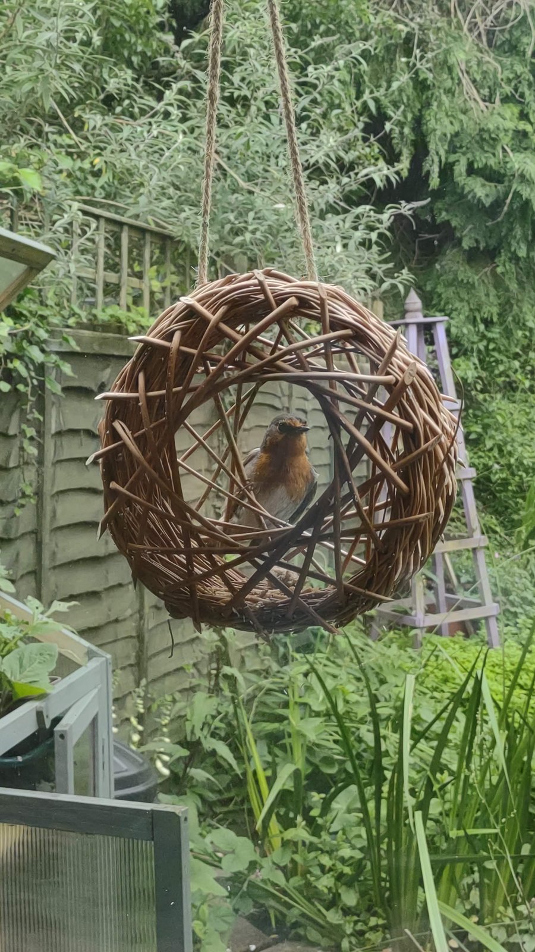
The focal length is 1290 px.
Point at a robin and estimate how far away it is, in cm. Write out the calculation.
Location: (279, 473)
Edges: (259, 526), (297, 416)
Size in pixels = sqrt((297 - 259)^2 + (526 - 416)^2) = 116 px
True size: about 10.8 cm
Depth = focal length * true size / size in pixels = 1290 * 10.8 / 116 = 120.1 cm
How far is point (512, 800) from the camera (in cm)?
161.2
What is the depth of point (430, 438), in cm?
104.3
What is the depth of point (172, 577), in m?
1.074
